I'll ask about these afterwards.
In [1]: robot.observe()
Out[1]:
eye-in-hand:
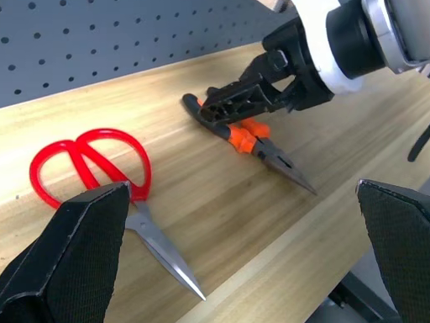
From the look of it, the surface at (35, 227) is 0.222 meters from the camera.
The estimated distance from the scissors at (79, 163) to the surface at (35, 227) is 0.059 meters.
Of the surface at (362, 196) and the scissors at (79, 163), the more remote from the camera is the scissors at (79, 163).
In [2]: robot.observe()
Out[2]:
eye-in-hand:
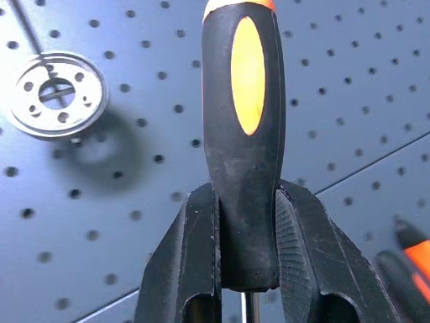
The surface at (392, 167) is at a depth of 0.228 meters.
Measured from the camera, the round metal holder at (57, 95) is 0.178 meters away.
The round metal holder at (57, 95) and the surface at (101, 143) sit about 0.035 meters from each other.
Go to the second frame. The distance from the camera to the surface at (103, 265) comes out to 0.173 meters.
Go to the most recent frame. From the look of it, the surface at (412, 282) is 0.198 meters from the camera.
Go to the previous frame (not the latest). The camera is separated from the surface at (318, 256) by 0.263 meters.
